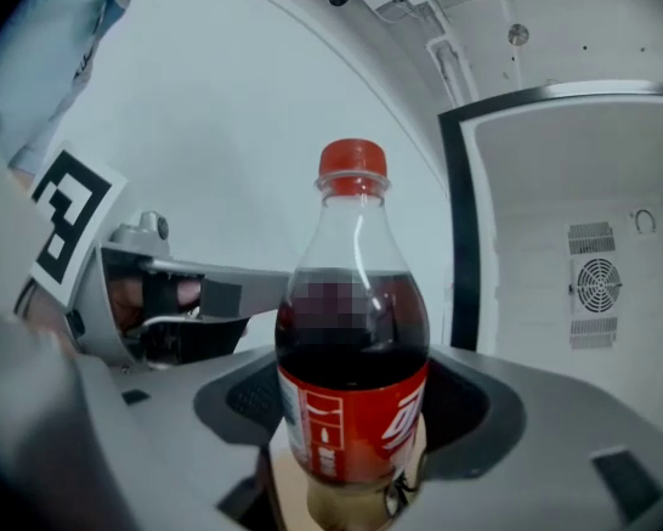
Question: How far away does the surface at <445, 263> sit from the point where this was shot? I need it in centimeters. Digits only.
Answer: 154.5

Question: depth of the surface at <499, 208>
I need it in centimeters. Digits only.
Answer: 22.2

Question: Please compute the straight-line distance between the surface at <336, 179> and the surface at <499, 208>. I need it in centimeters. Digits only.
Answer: 31.3

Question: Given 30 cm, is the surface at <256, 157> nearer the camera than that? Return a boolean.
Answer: false

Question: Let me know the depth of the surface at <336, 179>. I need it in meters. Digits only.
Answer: 0.081

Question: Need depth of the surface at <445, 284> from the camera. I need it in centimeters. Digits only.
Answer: 150.6

